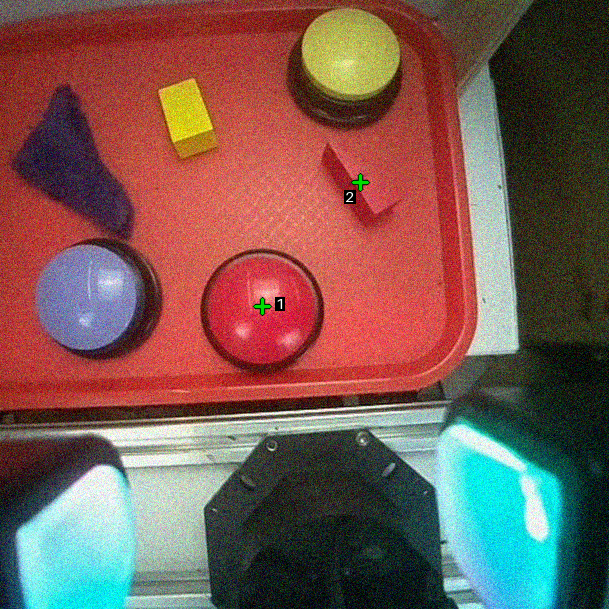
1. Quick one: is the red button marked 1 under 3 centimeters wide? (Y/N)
N
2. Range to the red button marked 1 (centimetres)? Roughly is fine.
28 centimeters
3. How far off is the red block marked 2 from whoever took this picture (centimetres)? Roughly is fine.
30 centimeters
